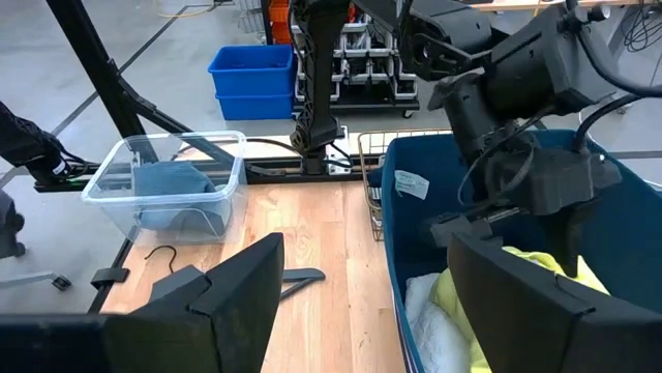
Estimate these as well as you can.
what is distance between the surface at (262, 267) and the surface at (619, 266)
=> About 48.9cm
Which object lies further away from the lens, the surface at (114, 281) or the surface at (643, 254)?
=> The surface at (114, 281)
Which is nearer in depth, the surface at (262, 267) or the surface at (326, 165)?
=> The surface at (262, 267)
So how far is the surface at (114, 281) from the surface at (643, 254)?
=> About 78.2cm
